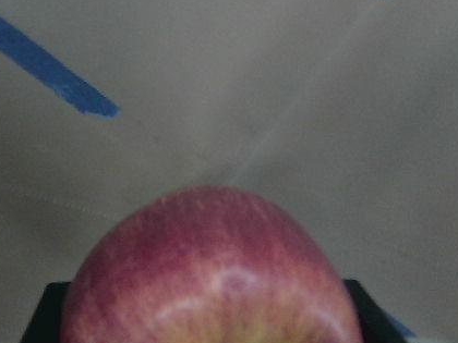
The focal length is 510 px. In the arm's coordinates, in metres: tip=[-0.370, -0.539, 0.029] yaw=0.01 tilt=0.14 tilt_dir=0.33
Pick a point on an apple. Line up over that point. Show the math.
Apple: pixel (207, 284)
Where the gripper would land: (200, 298)
Offset right in the image ≈ -0.006 m
Offset up in the image ≈ 0.021 m
Image right, in the arm's axes = (cos(yaw), sin(yaw)) = (cos(0.01), sin(0.01)) = (1.000, 0.010)
Image up, in the arm's axes = (-sin(yaw), cos(yaw)) = (-0.010, 1.000)
Move = offset right × image right + offset up × image up = -0.006 × (1.000, 0.010) + 0.021 × (-0.010, 1.000) = (-0.006, 0.021) m
Target = tip + move = (-0.370, -0.539) + (-0.006, 0.021) = (-0.376, -0.518) m
Length of the move = √((-0.006)² + 0.021²) = 0.022 m
Lined up already (within 0.02 m)? 0.022 ≥ 0.02, so no
